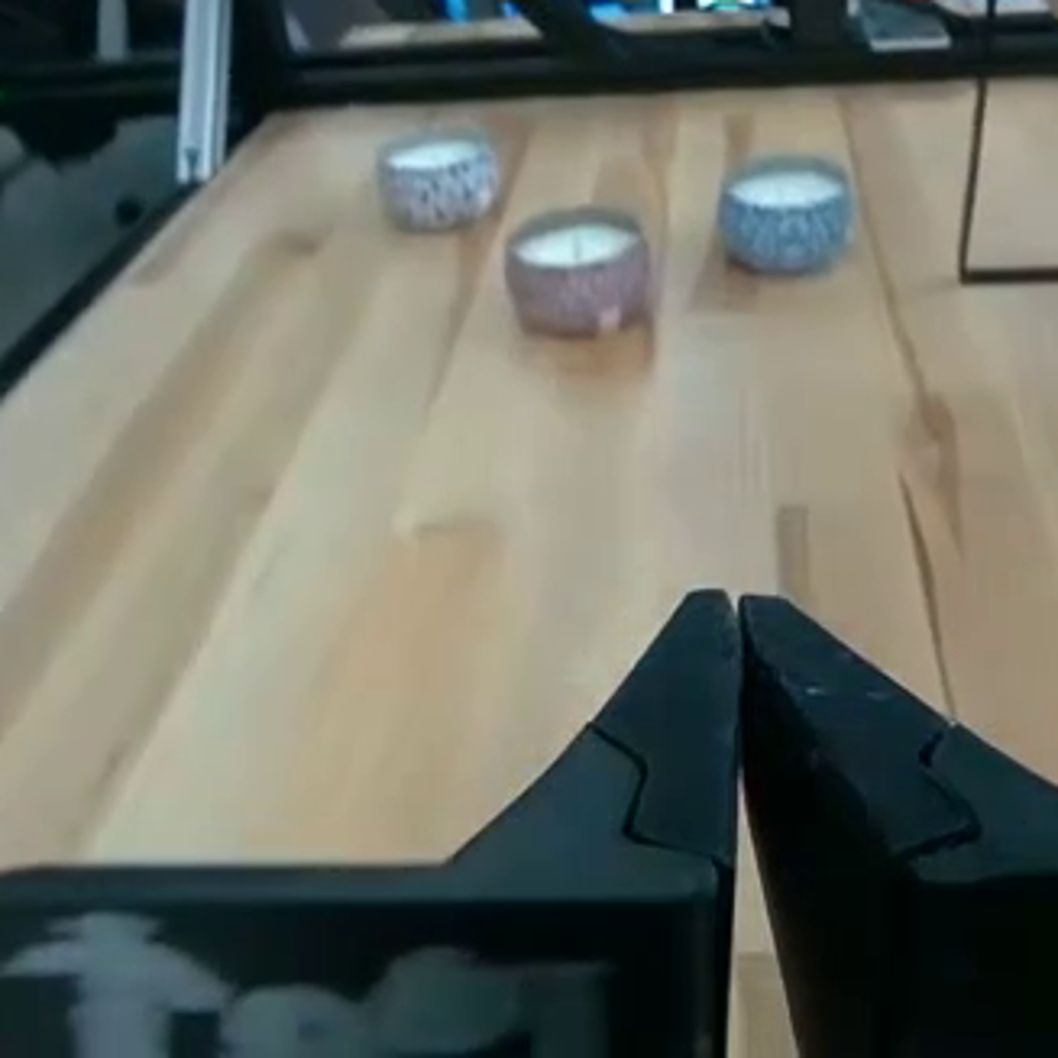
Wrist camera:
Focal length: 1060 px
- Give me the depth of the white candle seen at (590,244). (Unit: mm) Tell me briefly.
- 444 mm.
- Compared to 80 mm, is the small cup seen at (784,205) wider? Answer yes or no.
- no
